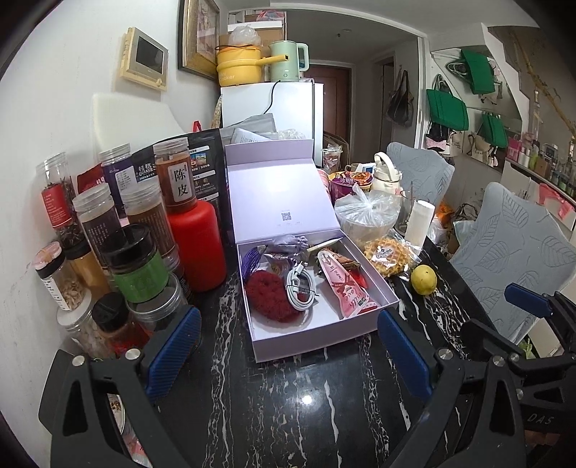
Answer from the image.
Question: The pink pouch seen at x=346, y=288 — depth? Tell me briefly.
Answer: Around 0.349 m.

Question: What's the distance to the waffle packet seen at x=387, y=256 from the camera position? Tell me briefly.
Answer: Estimated at 0.407 m.

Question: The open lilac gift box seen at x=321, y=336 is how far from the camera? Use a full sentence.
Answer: The open lilac gift box seen at x=321, y=336 sits about 0.279 m away.

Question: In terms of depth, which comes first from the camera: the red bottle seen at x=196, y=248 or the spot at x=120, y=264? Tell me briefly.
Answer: The spot at x=120, y=264, it seems.

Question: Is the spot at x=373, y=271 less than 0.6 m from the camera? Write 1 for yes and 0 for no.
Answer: 1

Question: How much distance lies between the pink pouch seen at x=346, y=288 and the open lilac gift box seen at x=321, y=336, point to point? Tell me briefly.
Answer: It comes to 0.101 m.

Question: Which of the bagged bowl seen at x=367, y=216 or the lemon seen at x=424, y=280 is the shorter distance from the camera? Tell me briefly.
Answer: the lemon

